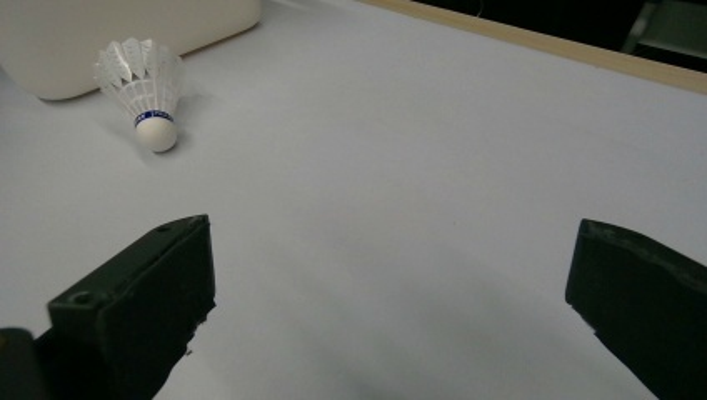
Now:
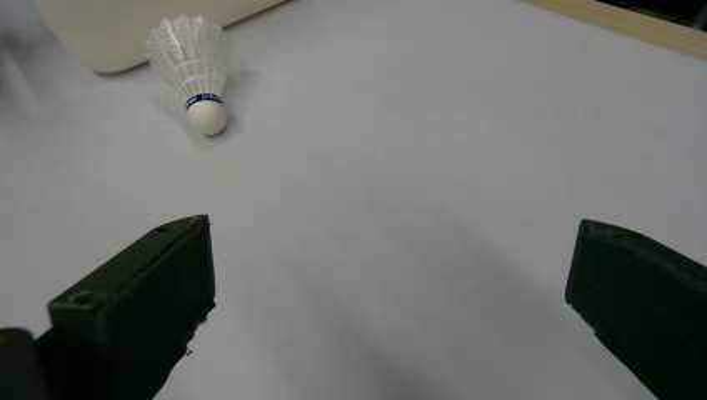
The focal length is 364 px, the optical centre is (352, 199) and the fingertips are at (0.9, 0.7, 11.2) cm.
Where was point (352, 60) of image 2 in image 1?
[304, 81]
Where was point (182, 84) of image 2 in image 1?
[131, 103]
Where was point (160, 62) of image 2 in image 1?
[109, 83]
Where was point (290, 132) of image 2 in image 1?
[242, 146]
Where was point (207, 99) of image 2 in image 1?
[156, 115]
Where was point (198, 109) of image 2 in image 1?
[147, 126]
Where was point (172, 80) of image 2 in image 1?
[121, 100]
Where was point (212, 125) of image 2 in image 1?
[162, 142]
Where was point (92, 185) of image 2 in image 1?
[33, 205]
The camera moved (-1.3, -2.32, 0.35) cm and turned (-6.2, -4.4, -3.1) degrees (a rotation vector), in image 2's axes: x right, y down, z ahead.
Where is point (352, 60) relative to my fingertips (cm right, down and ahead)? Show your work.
Match in image 1: (304, 81)
Lens distortion: small
Corrected for the turn = (304, 81) rotated by (6.2, 4.4, 3.1) degrees = (339, 35)
Shift in y = 35 - 60 = -25 px
Pixels from centre = 35 - 199 = -164 px
Depth = (focal length * move down - pixels from centre * move ahead) / shift = (364 * (-2.32) - (-164) * 0.35) / (-25) = (-844.48 - (-57.4)) / (-25) = -787.08 / (-25) = 31.5 cm
Right of the camera = (x - centre x) * depth / focal length = (352 - 352) * 31.5 / 364 = 0.0 cm
Down from the camera = (y - centre y) * depth / focal length = (60 - 199) * 31.5 / 364 = -12.0 cm
From the fingertips = (right, down, depth) - fingertips = (0.0, -12.0, 31.5) - (0.9, 0.7, 11.2) = (-0.9, -12.7, 20.3) cm
Is that point where the fingertips would close? no
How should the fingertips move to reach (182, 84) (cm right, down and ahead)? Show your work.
Match in image 1: (131, 103)
Lens distortion: small
Corrected for the turn = (131, 103) rotated by (6.2, 4.4, 3.1) degrees = (167, 53)
Shift in y = 53 - 84 = -31 px
Pixels from centre = 53 - 199 = -146 px
Depth = (focal length * move down - pixels from centre * move ahead) / shift = (364 * (-2.32) - (-146) * 0.35) / (-31) = (-844.48 - (-51.1)) / (-31) = -793.38 / (-31) = 25.6 cm
Right of the camera ≈ -12.1 cm
Down from the camera ≈ -8.2 cm
From the fingertips = (right, down, depth) - fingertips = (-12.1, -8.2, 25.6) - (0.9, 0.7, 11.2) = (-13.0, -8.9, 14.4) cm
Is that point where the fingertips would close? no
